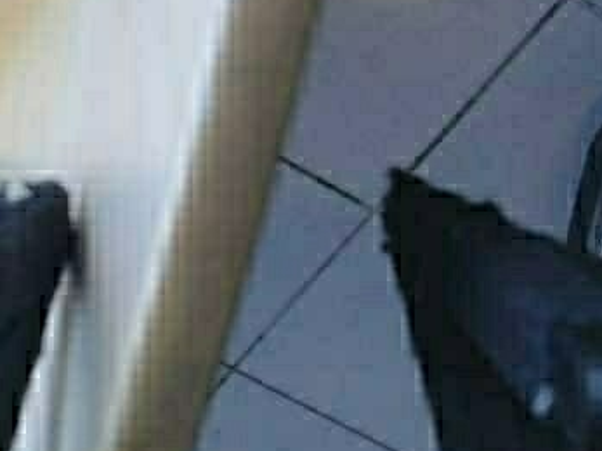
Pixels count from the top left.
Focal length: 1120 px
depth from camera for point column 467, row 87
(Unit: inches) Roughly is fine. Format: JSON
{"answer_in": 40}
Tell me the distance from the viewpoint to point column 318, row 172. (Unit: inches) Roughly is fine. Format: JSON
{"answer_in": 43}
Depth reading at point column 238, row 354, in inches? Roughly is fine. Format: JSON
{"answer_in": 49}
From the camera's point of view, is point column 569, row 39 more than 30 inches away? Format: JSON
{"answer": true}
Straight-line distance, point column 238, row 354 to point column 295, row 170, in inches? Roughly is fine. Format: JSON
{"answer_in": 10}
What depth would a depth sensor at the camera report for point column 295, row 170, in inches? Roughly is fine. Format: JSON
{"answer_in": 43}
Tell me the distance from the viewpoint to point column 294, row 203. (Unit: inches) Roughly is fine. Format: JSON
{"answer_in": 44}
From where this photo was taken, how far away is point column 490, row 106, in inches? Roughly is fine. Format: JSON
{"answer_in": 40}
